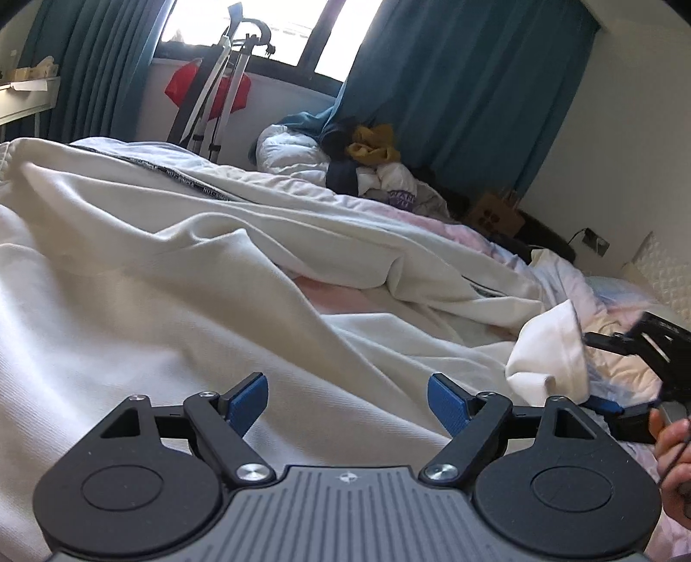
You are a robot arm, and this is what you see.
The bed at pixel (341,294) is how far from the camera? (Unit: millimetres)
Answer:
The camera is 362 millimetres from the bed at pixel (341,294).
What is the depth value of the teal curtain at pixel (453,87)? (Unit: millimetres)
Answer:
Its depth is about 1355 millimetres.
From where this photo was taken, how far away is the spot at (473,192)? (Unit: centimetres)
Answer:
I'd estimate 178.2 centimetres.
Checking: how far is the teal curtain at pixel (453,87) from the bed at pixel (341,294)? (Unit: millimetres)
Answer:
That's roughly 1597 millimetres.
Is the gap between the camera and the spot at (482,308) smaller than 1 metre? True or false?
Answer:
true
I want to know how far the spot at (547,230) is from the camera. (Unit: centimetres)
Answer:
It's about 154.6 centimetres away.
